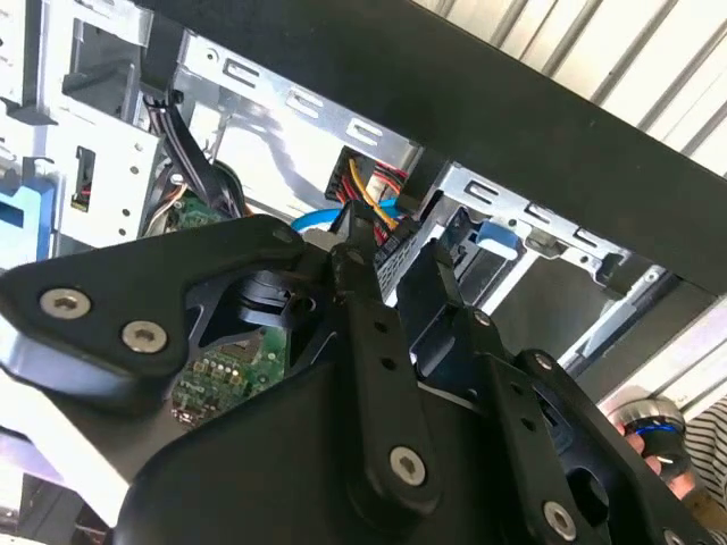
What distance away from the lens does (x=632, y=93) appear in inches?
11.75

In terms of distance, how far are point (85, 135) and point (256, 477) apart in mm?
158

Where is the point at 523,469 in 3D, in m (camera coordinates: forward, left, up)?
(0.074, -0.027, -0.033)

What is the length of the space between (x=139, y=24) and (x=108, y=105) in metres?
0.053

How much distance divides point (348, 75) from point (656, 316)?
0.152m

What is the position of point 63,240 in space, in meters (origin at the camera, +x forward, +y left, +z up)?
(0.201, 0.135, 0.013)

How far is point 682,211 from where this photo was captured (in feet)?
0.511

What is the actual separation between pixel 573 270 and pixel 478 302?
0.073 metres

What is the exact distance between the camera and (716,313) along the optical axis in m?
0.382

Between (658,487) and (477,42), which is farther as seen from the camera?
(477,42)

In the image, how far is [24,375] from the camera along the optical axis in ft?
0.215

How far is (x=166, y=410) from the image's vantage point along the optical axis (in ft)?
0.238

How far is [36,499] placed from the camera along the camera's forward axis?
0.347 m

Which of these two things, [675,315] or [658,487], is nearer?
[658,487]

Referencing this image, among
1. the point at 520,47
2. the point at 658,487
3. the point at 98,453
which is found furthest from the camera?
the point at 520,47

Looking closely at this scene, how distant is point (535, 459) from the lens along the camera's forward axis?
0.257ft

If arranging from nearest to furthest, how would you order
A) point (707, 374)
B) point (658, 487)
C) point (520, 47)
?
point (658, 487), point (520, 47), point (707, 374)

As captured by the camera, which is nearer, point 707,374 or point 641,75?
point 641,75

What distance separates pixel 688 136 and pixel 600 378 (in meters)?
0.217

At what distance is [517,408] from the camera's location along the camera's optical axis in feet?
0.293

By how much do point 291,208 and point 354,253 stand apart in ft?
0.782

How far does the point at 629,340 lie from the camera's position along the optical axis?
0.187 meters

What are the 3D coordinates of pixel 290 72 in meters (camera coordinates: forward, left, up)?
(0.141, 0.023, 0.062)
